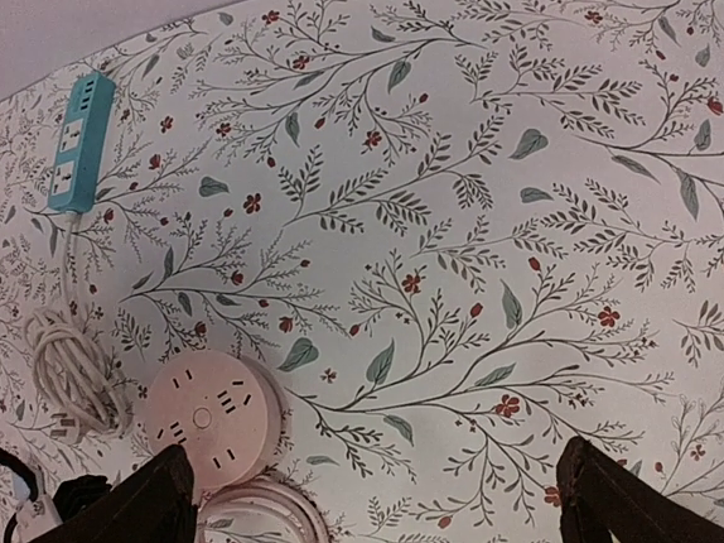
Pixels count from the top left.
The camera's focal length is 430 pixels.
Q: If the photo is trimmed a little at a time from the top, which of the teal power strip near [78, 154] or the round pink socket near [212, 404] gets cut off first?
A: The teal power strip
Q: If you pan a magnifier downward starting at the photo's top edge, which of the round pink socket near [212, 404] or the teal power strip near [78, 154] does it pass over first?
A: The teal power strip
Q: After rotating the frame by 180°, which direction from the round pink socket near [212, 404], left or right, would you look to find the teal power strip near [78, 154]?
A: Right
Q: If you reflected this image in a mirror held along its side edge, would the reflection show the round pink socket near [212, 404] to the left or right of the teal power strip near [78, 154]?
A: Left
